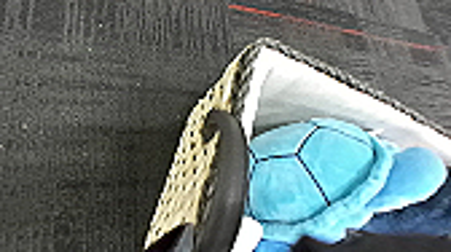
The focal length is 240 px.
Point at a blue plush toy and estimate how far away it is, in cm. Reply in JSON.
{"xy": [331, 175], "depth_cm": 18.5}
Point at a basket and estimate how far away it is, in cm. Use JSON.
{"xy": [280, 89], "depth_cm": 23.1}
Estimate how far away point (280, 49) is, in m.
0.200
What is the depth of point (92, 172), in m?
0.279
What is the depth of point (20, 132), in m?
0.264
